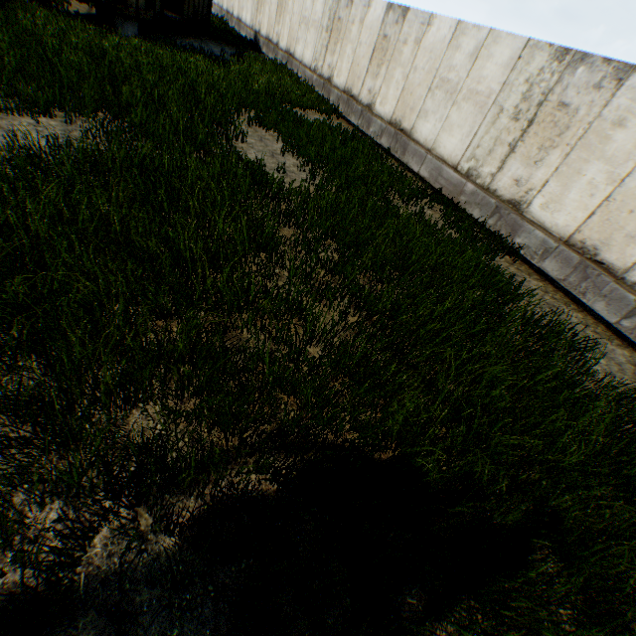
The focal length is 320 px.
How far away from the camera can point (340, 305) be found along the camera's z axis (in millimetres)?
4078

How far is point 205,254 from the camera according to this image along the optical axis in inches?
147

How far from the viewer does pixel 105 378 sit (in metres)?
2.40

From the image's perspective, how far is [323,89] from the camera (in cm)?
1459

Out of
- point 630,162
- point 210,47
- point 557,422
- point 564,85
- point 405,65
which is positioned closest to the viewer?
point 557,422

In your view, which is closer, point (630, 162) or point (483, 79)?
point (630, 162)

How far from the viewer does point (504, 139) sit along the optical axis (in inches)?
310

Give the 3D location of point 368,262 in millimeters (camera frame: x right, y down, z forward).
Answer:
(815, -896, 5164)

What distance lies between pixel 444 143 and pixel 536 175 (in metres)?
3.02

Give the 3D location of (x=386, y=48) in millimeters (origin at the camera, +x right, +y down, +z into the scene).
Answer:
(2361, -9359, 11031)

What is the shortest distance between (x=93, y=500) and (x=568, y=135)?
9.57 meters

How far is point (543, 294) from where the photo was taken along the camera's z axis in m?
6.82

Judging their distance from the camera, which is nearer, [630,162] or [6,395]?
[6,395]

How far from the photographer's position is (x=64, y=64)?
680cm

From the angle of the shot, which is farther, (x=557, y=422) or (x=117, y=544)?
(x=557, y=422)

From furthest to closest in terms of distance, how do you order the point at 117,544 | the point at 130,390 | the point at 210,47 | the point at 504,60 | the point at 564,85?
the point at 210,47, the point at 504,60, the point at 564,85, the point at 130,390, the point at 117,544

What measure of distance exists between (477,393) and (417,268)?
2629 millimetres

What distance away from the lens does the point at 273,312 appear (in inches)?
150

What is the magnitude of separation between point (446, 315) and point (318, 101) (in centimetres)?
1286

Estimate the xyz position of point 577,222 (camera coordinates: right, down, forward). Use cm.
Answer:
(548, -202, 671)

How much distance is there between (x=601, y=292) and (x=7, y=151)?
34.4ft

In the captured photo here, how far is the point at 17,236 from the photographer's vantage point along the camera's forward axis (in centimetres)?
305

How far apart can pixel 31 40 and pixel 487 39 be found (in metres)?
11.4
